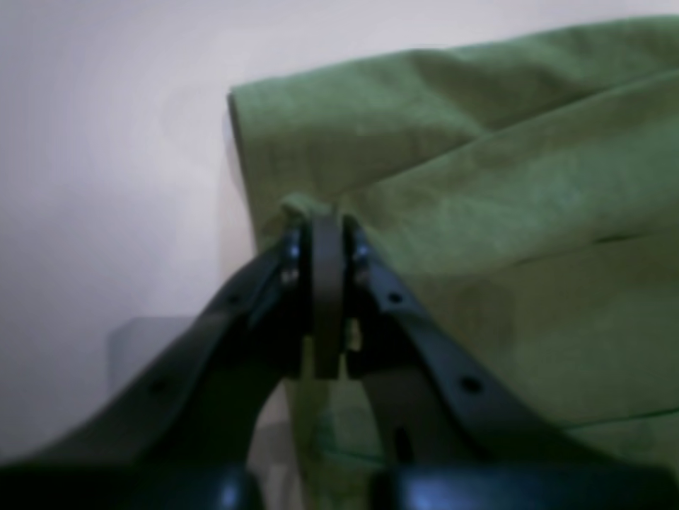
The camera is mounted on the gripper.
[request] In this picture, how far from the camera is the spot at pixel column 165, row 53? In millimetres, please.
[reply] 132
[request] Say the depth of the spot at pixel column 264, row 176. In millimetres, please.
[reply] 131
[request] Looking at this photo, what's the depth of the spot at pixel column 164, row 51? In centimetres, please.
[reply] 13.2
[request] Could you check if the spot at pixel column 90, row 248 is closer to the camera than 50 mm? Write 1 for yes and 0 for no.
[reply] 0
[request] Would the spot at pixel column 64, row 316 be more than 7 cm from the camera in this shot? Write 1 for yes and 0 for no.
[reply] 1
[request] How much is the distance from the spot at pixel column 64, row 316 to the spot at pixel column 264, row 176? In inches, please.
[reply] 3.6
